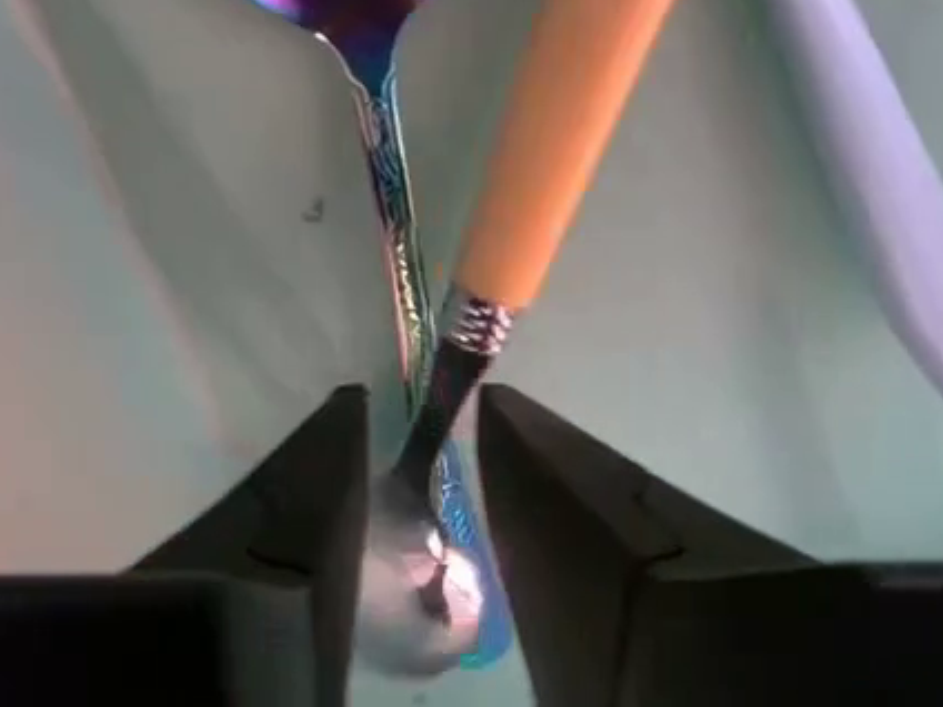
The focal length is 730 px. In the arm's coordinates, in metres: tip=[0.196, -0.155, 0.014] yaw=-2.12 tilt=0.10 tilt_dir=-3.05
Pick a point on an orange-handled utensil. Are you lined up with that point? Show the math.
Orange-handled utensil: at (443, 385)
Going straight down, the gripper lands at: (424, 377)
Error right in the image ≈ 0.004 m
Error up in the image ≈ 0.000 m
Image right, in the arm's axes = (cos(yaw), sin(yaw)) = (cos(-2.12), sin(-2.12)) = (-0.522, -0.853)
Image up, in the arm's axes = (-sin(yaw), cos(yaw)) = (0.853, -0.522)
Move = error right × image right + error up × image up = 0.004 × (-0.522, -0.853) + 0.000 × (0.853, -0.522) = (-0.002, -0.003) m
New position = tip + move = (0.196, -0.155) + (-0.002, -0.003) = (0.194, -0.158) m
Length of the move = √((-0.002)² + (-0.003)²) = 0.004 m
Lined up (within 0.02 m)? 0.004 < 0.02, so yes
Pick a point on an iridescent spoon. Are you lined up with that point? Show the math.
Iridescent spoon: at (383, 174)
Going straight down, the gripper lands at: (424, 377)
Error right in the image ≈ -0.006 m
Error up in the image ≈ 0.033 m
Image right, in the arm's axes = (cos(yaw), sin(yaw)) = (cos(-2.12), sin(-2.12)) = (-0.522, -0.853)
Image up, in the arm's axes = (-sin(yaw), cos(yaw)) = (0.853, -0.522)
Move = error right × image right + error up × image up = -0.006 × (-0.522, -0.853) + 0.033 × (0.853, -0.522) = (0.031, -0.012) m
New position = tip + move = (0.196, -0.155) + (0.031, -0.012) = (0.227, -0.167) m
Length of the move = √(0.031² + (-0.012)²) = 0.033 m
Lined up (within 0.02 m)? 0.033 ≥ 0.02, so no
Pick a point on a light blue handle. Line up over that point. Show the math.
Light blue handle: at (875, 152)
Going straight down, the gripper lands at: (424, 377)
Error right in the image ≈ 0.071 m
Error up in the image ≈ 0.037 m
Image right, in the arm's axes = (cos(yaw), sin(yaw)) = (cos(-2.12), sin(-2.12)) = (-0.522, -0.853)
Image up, in the arm's axes = (-sin(yaw), cos(yaw)) = (0.853, -0.522)
Move = error right × image right + error up × image up = 0.071 × (-0.522, -0.853) + 0.037 × (0.853, -0.522) = (-0.006, -0.080) m
New position = tip + move = (0.196, -0.155) + (-0.006, -0.080) = (0.190, -0.235) m
Length of the move = √((-0.006)² + (-0.080)²) = 0.080 m
Lined up before moving (within 0.02 m)? 0.080 ≥ 0.02, so no
